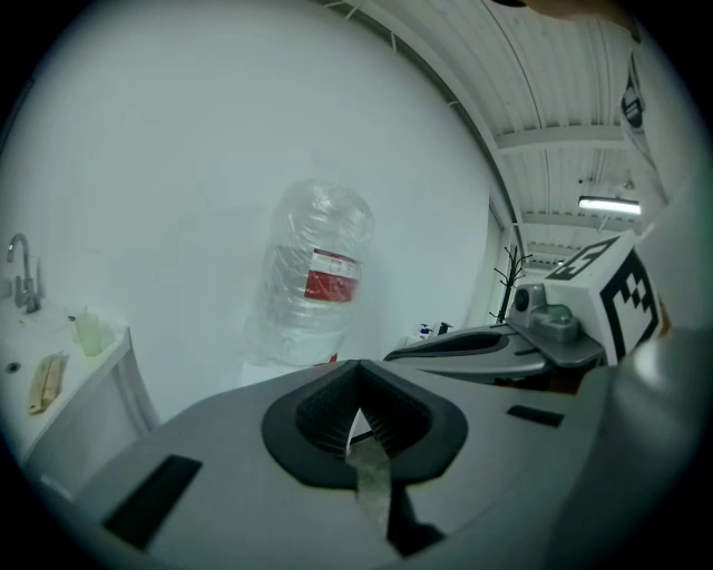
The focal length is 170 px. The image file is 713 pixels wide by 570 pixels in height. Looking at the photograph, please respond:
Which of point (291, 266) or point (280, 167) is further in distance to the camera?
point (280, 167)

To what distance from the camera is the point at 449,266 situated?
43.27 inches

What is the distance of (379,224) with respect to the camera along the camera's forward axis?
2.274 ft

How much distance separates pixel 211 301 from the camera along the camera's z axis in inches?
15.83

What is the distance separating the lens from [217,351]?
423 mm

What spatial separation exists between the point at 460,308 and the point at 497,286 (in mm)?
2090

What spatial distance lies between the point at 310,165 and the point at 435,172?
0.791 m

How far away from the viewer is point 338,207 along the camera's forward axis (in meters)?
0.339

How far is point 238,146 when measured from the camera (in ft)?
1.179

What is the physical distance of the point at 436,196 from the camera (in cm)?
90.3

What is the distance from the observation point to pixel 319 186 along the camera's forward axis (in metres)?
0.319

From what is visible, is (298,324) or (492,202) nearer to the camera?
(298,324)

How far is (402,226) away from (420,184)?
29.5 cm

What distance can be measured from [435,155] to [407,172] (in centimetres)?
36.3

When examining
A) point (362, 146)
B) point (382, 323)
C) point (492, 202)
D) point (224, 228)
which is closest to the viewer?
point (224, 228)

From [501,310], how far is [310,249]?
6.181 feet

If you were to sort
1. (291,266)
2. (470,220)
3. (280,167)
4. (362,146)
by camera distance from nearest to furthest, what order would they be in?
(291,266), (280,167), (362,146), (470,220)

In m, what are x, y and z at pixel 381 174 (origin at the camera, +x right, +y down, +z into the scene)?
(0.105, -0.479, 0.658)

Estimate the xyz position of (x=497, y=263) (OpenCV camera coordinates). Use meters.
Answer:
(2.573, -0.368, 2.567)

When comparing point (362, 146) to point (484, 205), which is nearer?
point (362, 146)

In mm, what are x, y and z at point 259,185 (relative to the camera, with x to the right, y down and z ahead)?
(-297, -296, 422)

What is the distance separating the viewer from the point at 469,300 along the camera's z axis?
145.3 centimetres

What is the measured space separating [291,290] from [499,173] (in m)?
2.668
